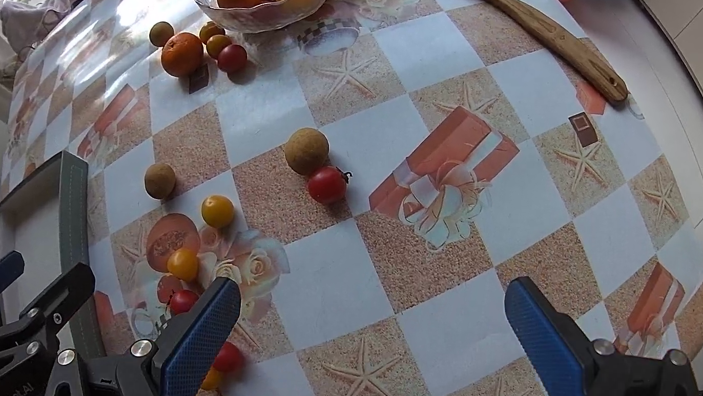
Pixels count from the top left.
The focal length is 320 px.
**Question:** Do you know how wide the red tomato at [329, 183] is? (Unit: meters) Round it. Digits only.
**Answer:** 0.02

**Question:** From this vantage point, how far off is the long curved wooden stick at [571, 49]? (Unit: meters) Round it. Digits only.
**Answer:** 0.20

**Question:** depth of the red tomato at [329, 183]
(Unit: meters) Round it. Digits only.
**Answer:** 0.18

